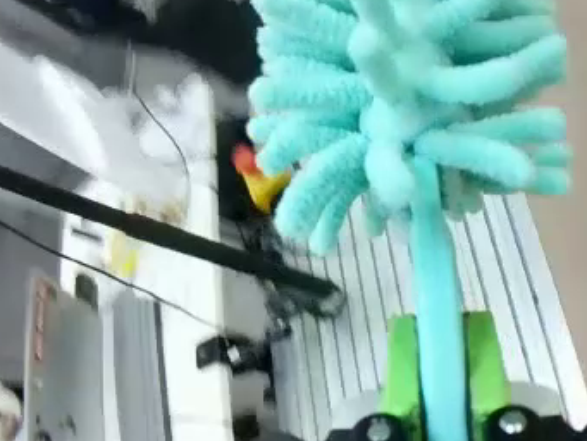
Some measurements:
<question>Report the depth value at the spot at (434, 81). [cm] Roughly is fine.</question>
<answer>The depth is 12 centimetres.</answer>
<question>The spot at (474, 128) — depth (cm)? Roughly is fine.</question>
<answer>13 centimetres, roughly.</answer>
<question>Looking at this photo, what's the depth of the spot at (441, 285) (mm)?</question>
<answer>Estimated at 126 millimetres.</answer>
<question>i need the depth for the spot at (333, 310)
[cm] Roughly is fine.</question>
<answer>Depth: 84 centimetres.</answer>
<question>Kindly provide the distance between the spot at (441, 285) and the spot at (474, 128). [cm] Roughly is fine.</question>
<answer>Roughly 3 centimetres in a straight line.</answer>
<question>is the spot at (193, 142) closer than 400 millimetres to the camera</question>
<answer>No</answer>
